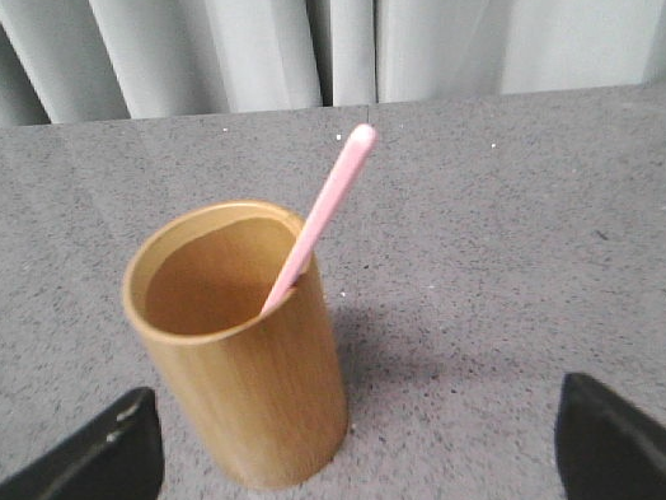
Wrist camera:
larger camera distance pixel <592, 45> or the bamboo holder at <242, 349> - Pixel <592, 45>.
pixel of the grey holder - No grey holder in this image.
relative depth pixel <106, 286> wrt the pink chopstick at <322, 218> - 9.7 inches.
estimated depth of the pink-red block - Not in the image.
